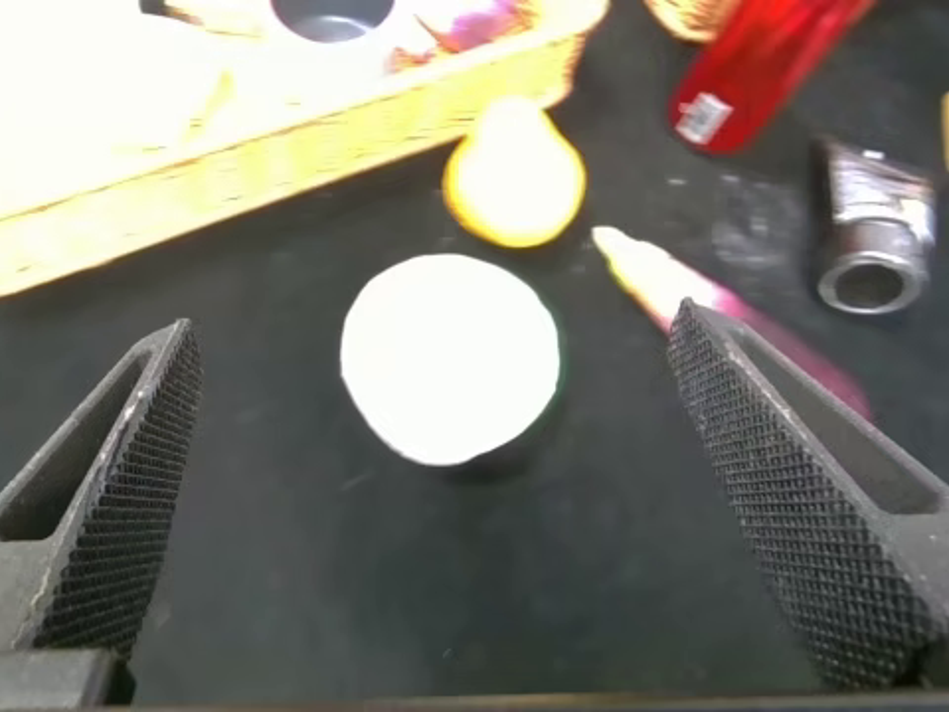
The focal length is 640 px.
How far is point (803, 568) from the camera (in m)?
0.085
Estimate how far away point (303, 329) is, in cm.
35.6
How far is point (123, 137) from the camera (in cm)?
37.4
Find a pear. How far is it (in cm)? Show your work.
Location: (517, 167)
Edges: (465, 140), (572, 218)
Size in the image = √((572 - 465)² + (218 - 140)²) = 132 px
True size ≈ 7.3 cm
Depth = focal length × true size / size in the image = 640 × 7.3 / 132 = 35.4 cm
